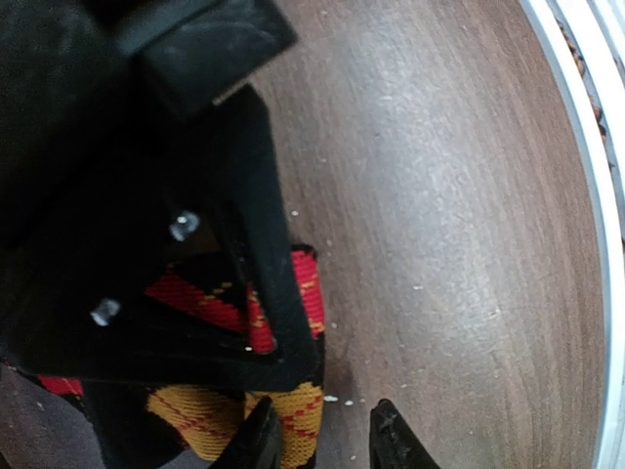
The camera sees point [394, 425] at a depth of 3 inches.
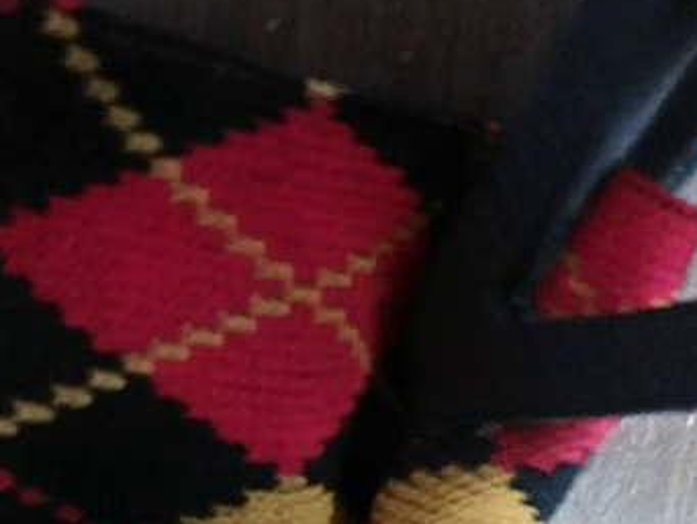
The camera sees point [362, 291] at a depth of 3 inches.
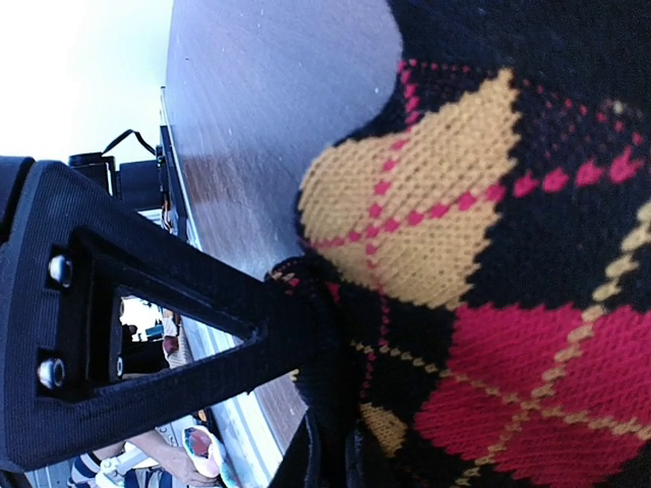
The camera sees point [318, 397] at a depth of 3 inches.
